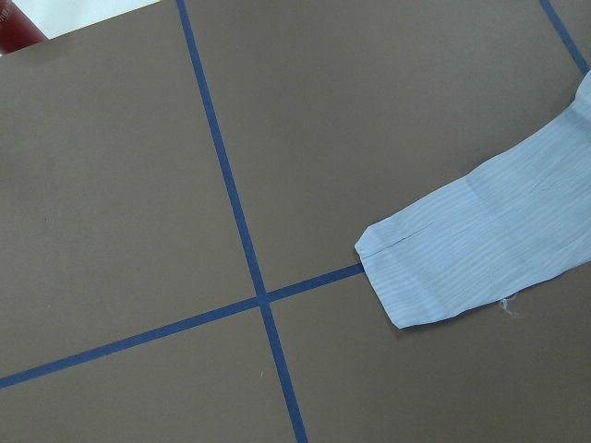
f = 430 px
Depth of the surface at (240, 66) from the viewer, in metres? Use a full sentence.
The estimated depth of the surface at (240, 66) from the camera is 0.507 m.
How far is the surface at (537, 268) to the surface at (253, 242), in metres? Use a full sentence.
The real-world distance between the surface at (537, 268) and the surface at (253, 242) is approximately 0.279 m.
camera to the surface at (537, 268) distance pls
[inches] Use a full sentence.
The surface at (537, 268) lies at roughly 16.1 in from the camera.
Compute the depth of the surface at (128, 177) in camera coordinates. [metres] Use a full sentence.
Looking through the camera, the surface at (128, 177) is about 0.482 m away.
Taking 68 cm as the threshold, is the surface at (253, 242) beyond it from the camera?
no
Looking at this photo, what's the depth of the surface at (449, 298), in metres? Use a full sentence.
In this image, the depth of the surface at (449, 298) is roughly 0.409 m.
